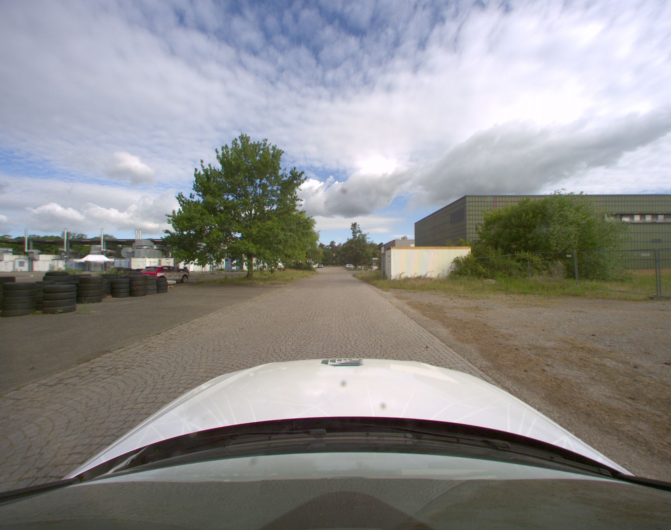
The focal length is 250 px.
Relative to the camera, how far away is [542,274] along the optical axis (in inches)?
596

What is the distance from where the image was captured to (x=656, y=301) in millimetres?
9135

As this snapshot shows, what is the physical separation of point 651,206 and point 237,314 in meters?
51.8

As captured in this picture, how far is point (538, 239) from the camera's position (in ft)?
59.2

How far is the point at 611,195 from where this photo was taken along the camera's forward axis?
32.8m

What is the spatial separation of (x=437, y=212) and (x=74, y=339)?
45193mm

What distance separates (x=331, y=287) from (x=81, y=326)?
1225 centimetres

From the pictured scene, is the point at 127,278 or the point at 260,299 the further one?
the point at 127,278

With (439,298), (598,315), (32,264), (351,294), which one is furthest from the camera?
(32,264)

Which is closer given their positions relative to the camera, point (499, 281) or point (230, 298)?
point (230, 298)

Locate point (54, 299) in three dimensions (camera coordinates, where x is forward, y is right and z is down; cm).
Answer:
(770, -837, 102)

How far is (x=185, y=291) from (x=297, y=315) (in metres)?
10.7

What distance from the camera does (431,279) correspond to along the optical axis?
1789cm

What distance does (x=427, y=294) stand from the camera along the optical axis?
489 inches

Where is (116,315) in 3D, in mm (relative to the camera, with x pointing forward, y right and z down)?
(7580, -6428, 1473)

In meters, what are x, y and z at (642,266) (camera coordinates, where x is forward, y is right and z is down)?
(32.75, 40.21, 0.21)

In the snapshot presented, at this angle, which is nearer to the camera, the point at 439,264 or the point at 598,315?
the point at 598,315

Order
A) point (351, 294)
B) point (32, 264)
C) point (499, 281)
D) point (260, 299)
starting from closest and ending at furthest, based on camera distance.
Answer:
point (260, 299)
point (351, 294)
point (499, 281)
point (32, 264)

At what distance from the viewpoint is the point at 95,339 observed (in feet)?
17.4

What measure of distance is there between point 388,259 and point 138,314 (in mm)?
16259

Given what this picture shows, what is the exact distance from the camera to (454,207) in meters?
37.0

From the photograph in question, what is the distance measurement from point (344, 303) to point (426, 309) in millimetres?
3084

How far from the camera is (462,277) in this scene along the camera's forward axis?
17.5m
